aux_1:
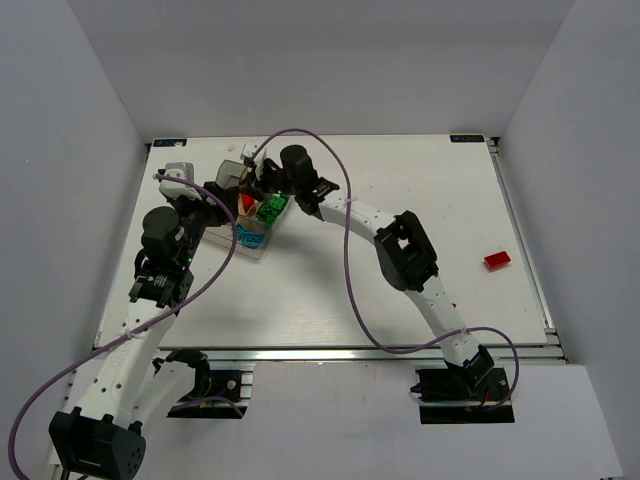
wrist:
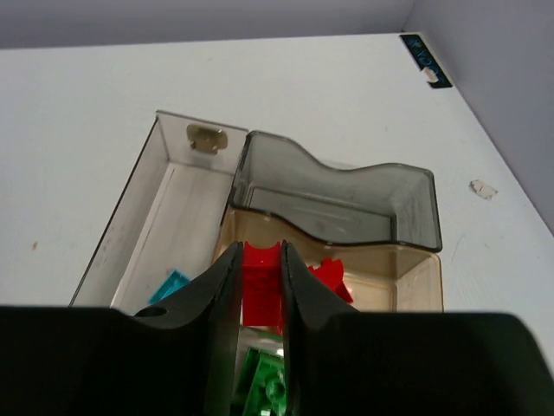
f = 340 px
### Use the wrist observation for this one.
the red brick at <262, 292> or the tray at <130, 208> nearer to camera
the red brick

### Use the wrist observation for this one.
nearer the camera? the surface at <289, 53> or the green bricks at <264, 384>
the green bricks at <264, 384>

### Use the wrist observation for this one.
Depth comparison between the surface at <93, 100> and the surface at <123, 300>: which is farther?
the surface at <93, 100>

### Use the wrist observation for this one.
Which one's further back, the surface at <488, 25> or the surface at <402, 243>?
the surface at <488, 25>

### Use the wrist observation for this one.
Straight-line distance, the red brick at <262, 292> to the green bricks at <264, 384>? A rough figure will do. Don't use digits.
eleven centimetres

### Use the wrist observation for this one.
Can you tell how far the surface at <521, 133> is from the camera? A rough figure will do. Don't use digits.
thirty-eight centimetres

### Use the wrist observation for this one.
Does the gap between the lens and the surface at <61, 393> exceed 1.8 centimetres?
yes

